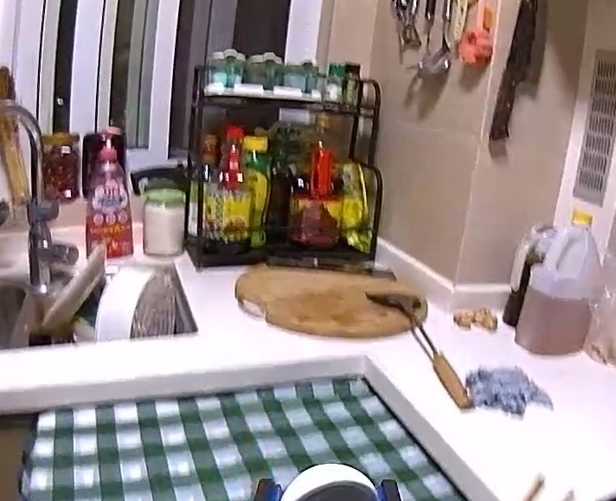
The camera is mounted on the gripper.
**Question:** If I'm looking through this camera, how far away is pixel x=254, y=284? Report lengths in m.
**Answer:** ~0.971 metres.

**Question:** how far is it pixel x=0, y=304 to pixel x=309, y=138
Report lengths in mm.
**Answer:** ~728 millimetres.

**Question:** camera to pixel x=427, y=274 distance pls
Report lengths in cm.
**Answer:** ~101.7 centimetres.

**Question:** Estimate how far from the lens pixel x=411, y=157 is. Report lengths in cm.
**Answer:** ~107.2 centimetres.

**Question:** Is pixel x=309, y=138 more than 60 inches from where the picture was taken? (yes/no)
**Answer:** No.

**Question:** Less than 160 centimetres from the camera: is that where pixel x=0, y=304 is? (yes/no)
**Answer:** Yes.

